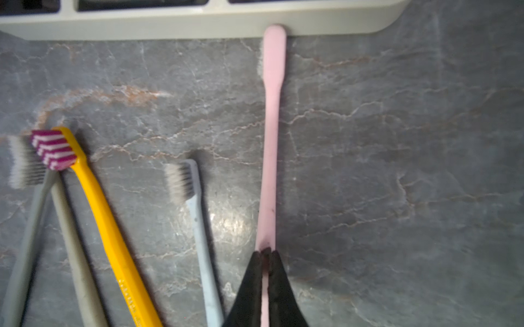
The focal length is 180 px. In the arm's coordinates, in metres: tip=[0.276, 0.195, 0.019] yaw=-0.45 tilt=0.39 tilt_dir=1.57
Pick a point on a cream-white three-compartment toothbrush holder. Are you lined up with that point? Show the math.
Cream-white three-compartment toothbrush holder: pixel (198, 28)
Spot straight below the gripper: (266, 257)
Error right in the picture ~ -0.031 m
Error up in the picture ~ 0.107 m
Picture right, in the arm's axes = (cos(yaw), sin(yaw)) = (cos(-0.45), sin(-0.45)) = (0.900, -0.435)
Picture up, in the arm's axes = (-sin(yaw), cos(yaw)) = (0.435, 0.900)
Move = error right * picture right + error up * picture up = -0.031 * (0.900, -0.435) + 0.107 * (0.435, 0.900) = (0.019, 0.110) m
Target = tip + move = (0.276, 0.195) + (0.019, 0.110) = (0.295, 0.305) m
Distance to move = sqrt(0.019**2 + 0.110**2) = 0.112 m
Lined up (within 0.02 m)? 0.112 >= 0.02, so no
